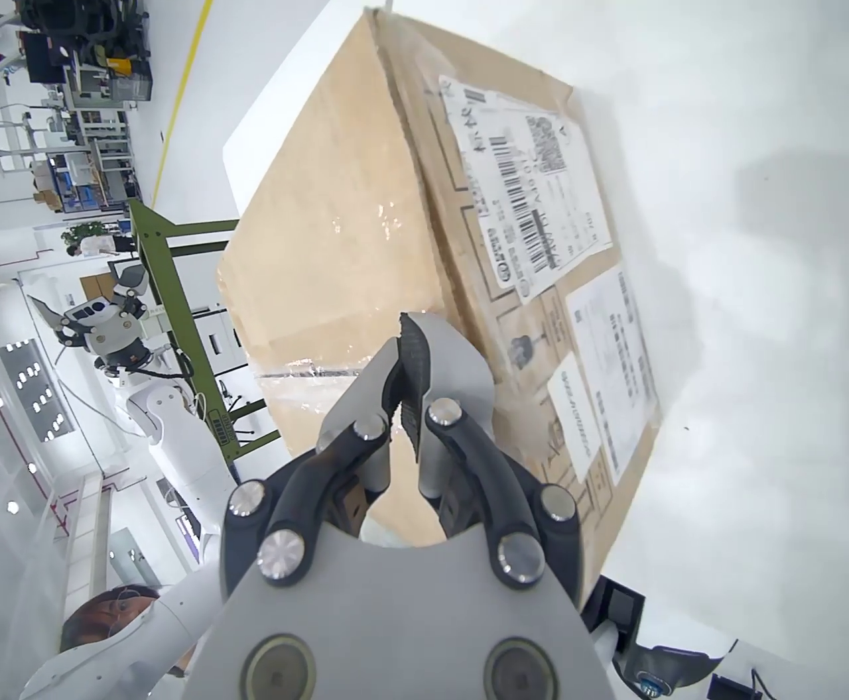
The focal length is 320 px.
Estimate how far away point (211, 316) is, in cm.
160.2
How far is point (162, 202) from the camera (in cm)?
389.1
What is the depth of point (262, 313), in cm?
24.4
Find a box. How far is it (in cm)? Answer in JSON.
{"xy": [432, 175], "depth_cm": 10.2}
